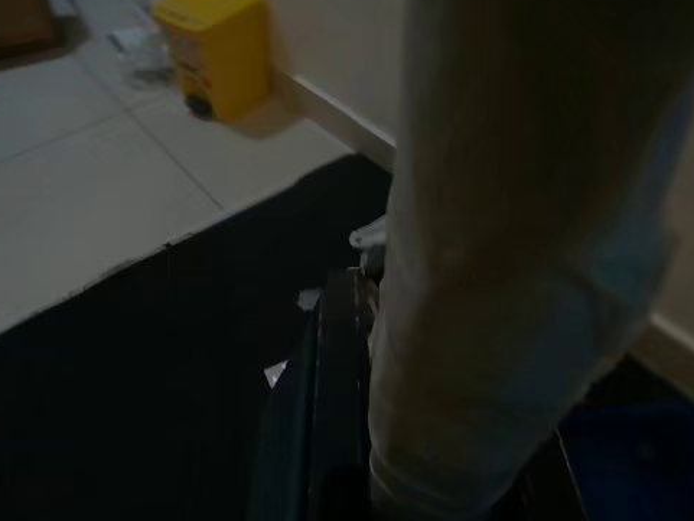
### Tell me the distance between the camera and the spot at (x=674, y=75). A rough figure will do.
approx. 3 inches

### Compare the depth of the spot at (x=569, y=52) and the spot at (x=561, y=302); which is closer to the camera?
the spot at (x=569, y=52)

### Between the spot at (x=561, y=302) and the spot at (x=567, y=0), what's the distance? A rough figure will do.
approx. 2 inches

### How far from the camera would you say the spot at (x=582, y=153) is? A rough figure will do.
approx. 3 inches

### How much distance separates the camera from the spot at (x=472, y=120)? A rough figure will do.
approx. 3 inches

### Estimate the camera's range to the spot at (x=660, y=41). A rough figure will do.
approx. 3 inches

